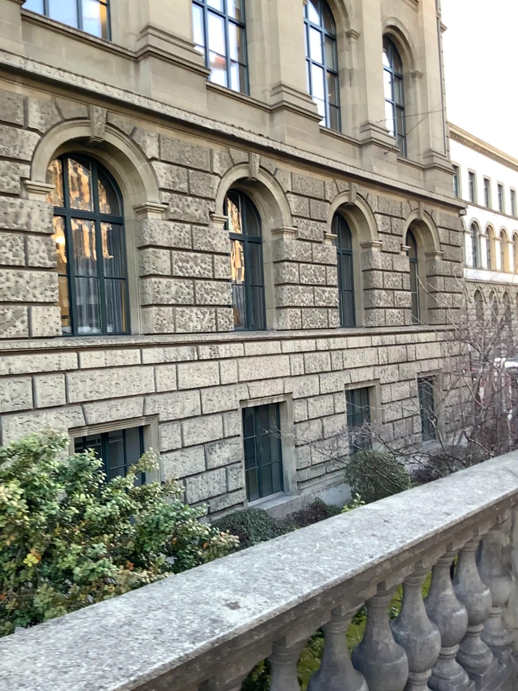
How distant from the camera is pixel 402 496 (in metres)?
2.35

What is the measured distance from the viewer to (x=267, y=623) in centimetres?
141

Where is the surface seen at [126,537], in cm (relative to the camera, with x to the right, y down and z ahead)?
(-52, 79, 227)

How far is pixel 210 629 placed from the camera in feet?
4.05

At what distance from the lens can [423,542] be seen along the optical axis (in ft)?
6.57

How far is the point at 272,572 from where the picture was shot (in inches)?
59.3

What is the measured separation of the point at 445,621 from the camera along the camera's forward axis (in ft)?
7.86

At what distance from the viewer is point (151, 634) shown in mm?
1190

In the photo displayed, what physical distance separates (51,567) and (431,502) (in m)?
1.42

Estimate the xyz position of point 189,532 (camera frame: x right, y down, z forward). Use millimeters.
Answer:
(-295, 829, 2443)

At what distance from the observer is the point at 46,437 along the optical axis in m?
2.23

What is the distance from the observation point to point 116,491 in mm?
2391

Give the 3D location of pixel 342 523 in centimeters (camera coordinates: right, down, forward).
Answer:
(28, 62, 192)

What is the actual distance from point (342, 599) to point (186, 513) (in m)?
0.92

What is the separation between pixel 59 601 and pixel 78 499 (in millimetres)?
369
